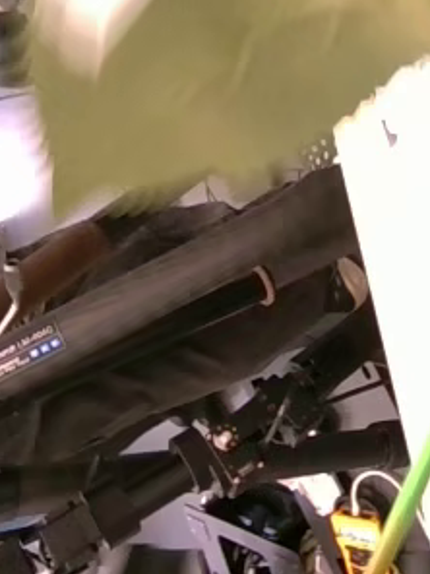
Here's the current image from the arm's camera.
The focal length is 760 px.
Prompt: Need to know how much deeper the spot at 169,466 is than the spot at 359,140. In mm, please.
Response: That's about 248 mm.

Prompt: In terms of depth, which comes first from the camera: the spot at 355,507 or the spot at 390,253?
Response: The spot at 390,253, I think.

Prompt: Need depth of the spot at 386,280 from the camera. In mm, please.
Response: The camera is 418 mm from the spot at 386,280.

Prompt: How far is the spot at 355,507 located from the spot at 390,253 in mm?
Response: 1265 mm

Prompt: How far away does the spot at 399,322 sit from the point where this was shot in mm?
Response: 423 mm from the camera.

